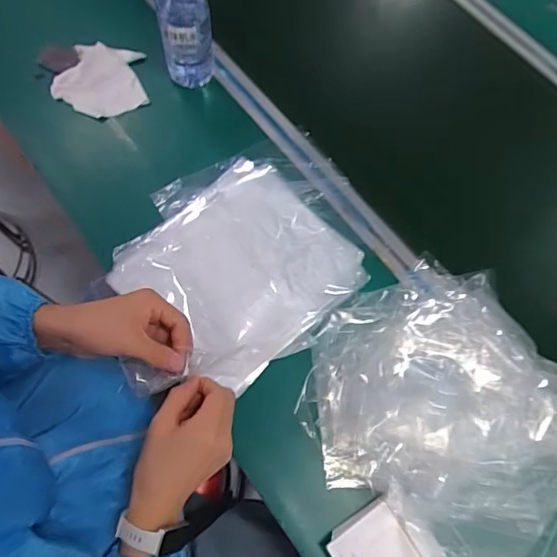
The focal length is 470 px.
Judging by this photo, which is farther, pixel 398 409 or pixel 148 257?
pixel 148 257

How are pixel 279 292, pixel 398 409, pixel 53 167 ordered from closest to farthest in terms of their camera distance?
1. pixel 398 409
2. pixel 279 292
3. pixel 53 167

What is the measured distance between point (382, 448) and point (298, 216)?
0.309 meters

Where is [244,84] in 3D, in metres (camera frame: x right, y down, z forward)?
(-0.053, -0.300, 0.729)

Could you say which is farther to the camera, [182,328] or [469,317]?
[469,317]

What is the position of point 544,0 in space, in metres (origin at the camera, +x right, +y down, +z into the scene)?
(0.444, -0.465, 0.788)

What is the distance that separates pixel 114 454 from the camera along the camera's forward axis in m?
0.505

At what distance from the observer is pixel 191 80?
70.5 cm

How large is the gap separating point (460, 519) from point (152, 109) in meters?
0.670

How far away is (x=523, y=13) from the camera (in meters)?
0.831

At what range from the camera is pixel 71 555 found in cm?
36.5

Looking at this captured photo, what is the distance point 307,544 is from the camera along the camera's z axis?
19.80 inches

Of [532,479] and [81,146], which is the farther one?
[81,146]

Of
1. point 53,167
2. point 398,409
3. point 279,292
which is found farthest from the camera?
point 53,167

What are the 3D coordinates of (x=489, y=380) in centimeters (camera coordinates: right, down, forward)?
(24.5, 11.9, 54.6)

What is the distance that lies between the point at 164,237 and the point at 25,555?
38.3 centimetres

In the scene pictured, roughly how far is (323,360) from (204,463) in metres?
0.188

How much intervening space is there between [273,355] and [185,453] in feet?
0.546

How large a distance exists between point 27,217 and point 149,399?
1.050 meters

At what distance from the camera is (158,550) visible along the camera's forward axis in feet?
1.355

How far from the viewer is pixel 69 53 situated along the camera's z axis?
72.5 cm

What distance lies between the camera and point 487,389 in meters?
0.546

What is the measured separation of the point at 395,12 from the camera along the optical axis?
0.949 meters
